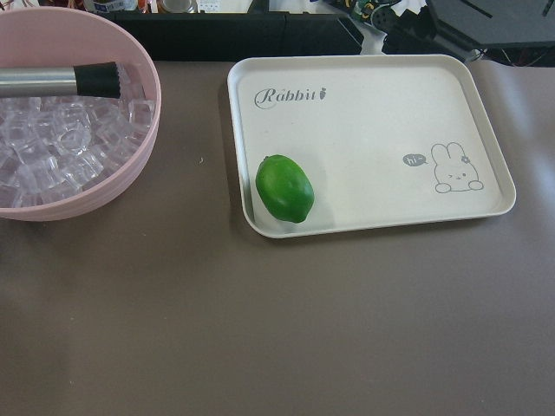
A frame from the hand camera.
Prompt: Of the two, the spot at pixel (x=10, y=283) and the spot at pixel (x=493, y=106), which is closest to the camera?
Response: For the spot at pixel (x=10, y=283) versus the spot at pixel (x=493, y=106), closer to the camera is the spot at pixel (x=10, y=283).

